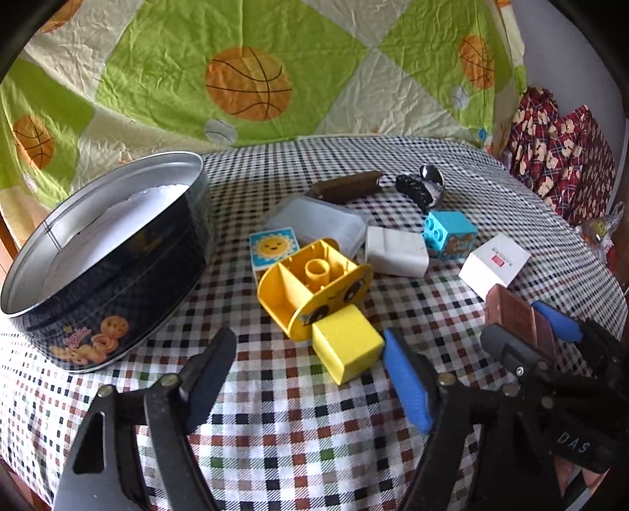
[request] Which of point (273, 329) or point (302, 216) is the shorter distance from the camera?
[reply] point (273, 329)
[request] What's the depth of point (236, 100) in this frame?
[reply] 34.3 cm
[request] Estimate the camera's range to point (394, 358).
[reply] 9.6 cm
[request] distance from point (273, 329) to point (236, 100)?
[reply] 40.9 cm
[request] nearer the camera? point (314, 81) or point (300, 449)
[reply] point (300, 449)
